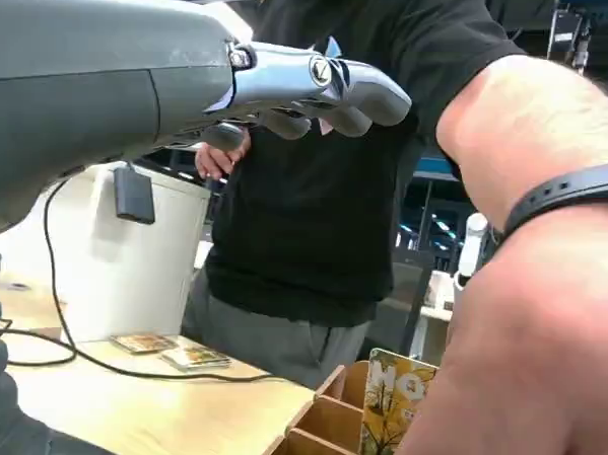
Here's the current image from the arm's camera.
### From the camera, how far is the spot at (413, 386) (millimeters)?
165 millimeters

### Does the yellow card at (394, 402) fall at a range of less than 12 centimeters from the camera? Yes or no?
no

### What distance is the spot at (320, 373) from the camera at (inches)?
26.9 inches

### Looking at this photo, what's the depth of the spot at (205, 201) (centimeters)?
69.7 centimeters

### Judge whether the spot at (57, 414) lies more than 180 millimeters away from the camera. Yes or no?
yes

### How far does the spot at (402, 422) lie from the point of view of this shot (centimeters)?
16.5 centimeters

